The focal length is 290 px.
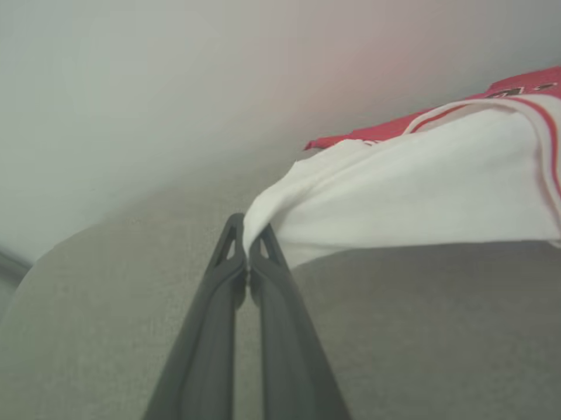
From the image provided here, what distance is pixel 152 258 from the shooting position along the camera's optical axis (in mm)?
292

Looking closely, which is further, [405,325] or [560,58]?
[560,58]

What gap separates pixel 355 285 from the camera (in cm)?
22.5

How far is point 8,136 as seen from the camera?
41.3 centimetres

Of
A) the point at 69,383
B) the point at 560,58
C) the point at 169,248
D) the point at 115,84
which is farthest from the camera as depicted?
the point at 560,58

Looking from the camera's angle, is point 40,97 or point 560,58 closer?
point 40,97

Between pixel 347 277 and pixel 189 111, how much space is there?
1.196ft

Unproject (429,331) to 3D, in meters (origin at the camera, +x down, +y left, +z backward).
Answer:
(0.079, -0.097, -0.195)

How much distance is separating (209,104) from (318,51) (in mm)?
184

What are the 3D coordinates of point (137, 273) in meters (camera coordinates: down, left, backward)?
(0.064, 0.145, -0.282)

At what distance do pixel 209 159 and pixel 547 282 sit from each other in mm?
470

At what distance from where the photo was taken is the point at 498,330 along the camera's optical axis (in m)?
0.187

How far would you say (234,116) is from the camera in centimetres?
47.1

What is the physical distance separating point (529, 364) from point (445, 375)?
4.8 centimetres

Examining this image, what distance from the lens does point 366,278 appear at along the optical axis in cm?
22.7

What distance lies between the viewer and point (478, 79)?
0.509 meters

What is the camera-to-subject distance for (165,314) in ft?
0.795

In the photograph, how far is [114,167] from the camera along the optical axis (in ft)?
1.623

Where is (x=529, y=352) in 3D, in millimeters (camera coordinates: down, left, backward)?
(85, -148, -177)

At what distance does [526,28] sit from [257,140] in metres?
0.473

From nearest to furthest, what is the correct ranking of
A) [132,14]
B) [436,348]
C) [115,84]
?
[436,348] < [132,14] < [115,84]

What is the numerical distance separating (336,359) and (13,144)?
566 mm

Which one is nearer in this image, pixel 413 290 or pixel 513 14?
pixel 413 290
